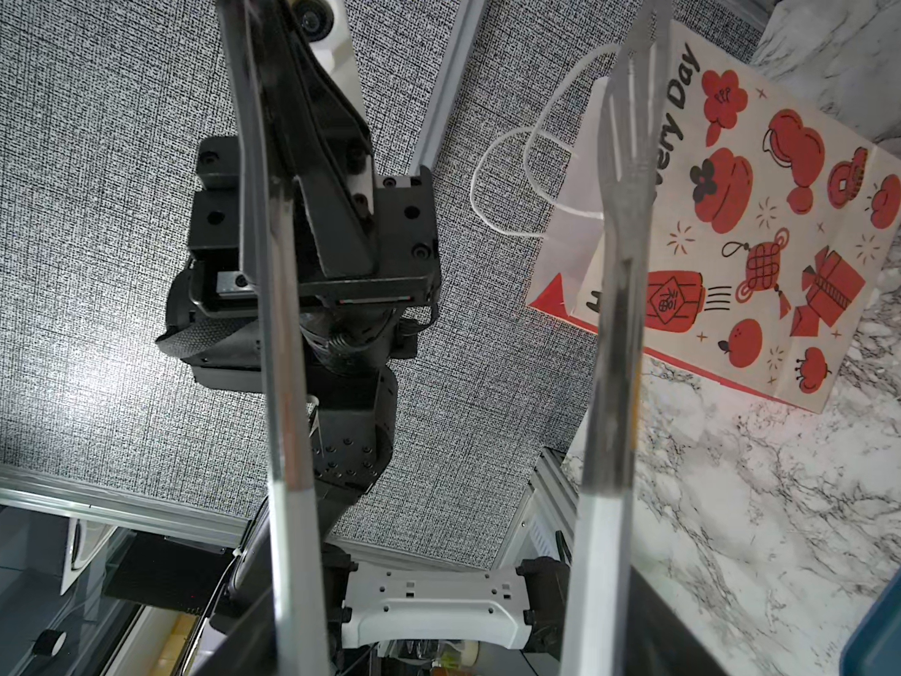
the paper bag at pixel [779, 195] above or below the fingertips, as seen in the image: Above.
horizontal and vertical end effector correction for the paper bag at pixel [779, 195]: Right: 10 in, then up: 2 in.
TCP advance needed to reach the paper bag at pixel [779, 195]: 11 in.
